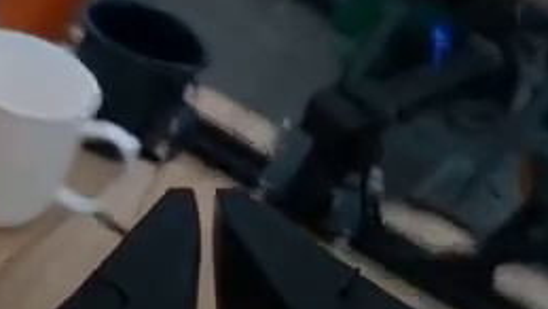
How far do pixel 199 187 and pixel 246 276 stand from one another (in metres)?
0.73

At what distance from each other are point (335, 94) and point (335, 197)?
13.1 cm

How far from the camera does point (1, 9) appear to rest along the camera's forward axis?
1.669ft

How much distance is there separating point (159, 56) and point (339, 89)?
12.50 inches

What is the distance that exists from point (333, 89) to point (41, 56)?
459 mm

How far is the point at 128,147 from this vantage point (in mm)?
382

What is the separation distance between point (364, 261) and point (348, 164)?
0.384 ft

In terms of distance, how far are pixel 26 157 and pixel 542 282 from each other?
0.79 meters

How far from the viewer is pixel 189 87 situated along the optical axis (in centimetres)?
49.1

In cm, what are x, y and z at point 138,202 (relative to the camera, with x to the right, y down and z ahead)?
(-14.7, 5.1, 72.9)

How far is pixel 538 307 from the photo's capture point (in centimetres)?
90.0

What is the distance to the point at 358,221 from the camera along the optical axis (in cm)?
84.4

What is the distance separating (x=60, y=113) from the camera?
353mm

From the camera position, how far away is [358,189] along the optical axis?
86.0cm

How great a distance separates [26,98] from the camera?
35.1cm

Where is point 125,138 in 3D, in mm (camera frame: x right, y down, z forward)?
(-85, -9, 383)

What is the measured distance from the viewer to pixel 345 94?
788 mm

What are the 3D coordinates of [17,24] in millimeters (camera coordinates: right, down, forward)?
(-200, -102, 508)
